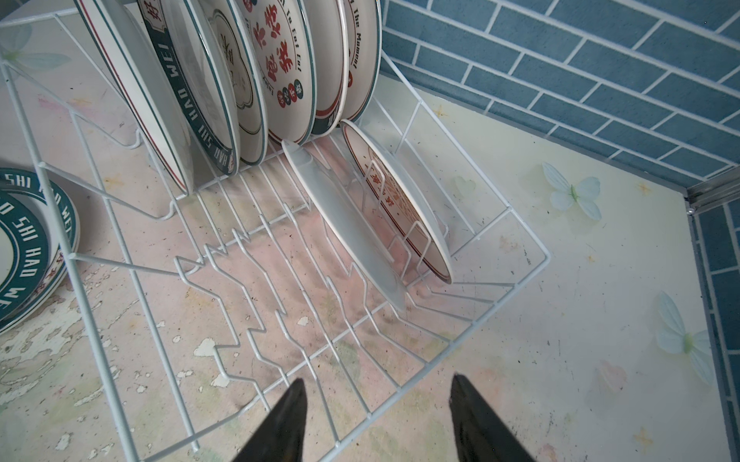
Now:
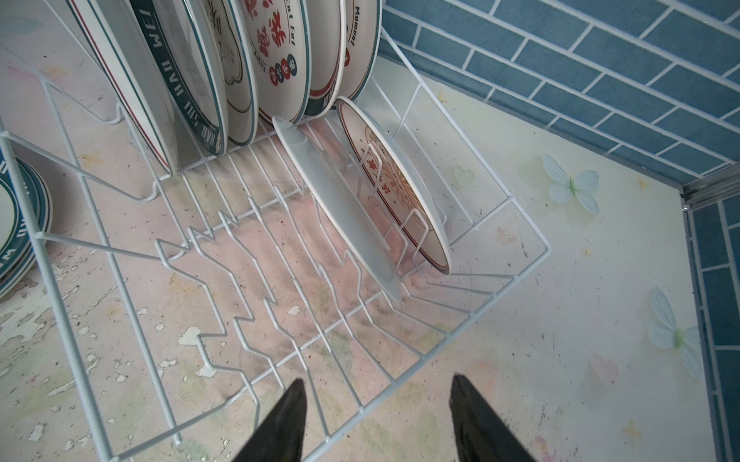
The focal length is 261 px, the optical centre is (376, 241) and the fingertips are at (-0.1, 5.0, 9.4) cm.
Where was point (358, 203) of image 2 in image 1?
[362, 217]
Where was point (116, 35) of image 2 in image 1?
[139, 68]
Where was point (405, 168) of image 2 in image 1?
[404, 183]
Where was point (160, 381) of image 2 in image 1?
[179, 391]
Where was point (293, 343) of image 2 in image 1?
[302, 352]
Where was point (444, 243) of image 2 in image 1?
[444, 254]
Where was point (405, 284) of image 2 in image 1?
[410, 294]
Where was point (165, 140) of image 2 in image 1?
[182, 163]
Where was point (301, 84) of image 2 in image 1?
[308, 105]
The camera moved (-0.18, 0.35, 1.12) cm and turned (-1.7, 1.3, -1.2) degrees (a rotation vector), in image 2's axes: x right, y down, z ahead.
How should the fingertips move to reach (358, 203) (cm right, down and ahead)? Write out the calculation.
Match in image 1: (362, 217)
Lens distortion: small
With the camera's turn undone = (362, 217) rotated by (1.7, -1.3, 1.2) degrees = (357, 209)
Shift in y = 209 - 203 = 6 px, too small to triangulate
Estimated depth ≈ 19.4 cm
Right of the camera = (x - centre x) * depth / focal length = (358 - 376) * 19.4 / 261 = -1.3 cm
Down from the camera = (y - centre y) * depth / focal length = (203 - 241) * 19.4 / 261 = -2.8 cm
From the fingertips = (right, down, depth) - fingertips = (-1.3, -2.8, 19.4) - (-0.1, 5.0, 9.4) = (-1.2, -7.8, 10.0) cm
Between the fingers? no
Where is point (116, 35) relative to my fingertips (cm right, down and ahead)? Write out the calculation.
Match in image 1: (139, 68)
Lens distortion: small, but non-square pixels can throw off triangulation
Estimated depth ≈ 16.7 cm
Right of the camera ≈ -16.6 cm
Down from the camera ≈ -12.4 cm
From the fingertips = (right, down, depth) - fingertips = (-16.6, -12.4, 16.7) - (-0.1, 5.0, 9.4) = (-16.5, -17.4, 7.3) cm
Between the fingers? no
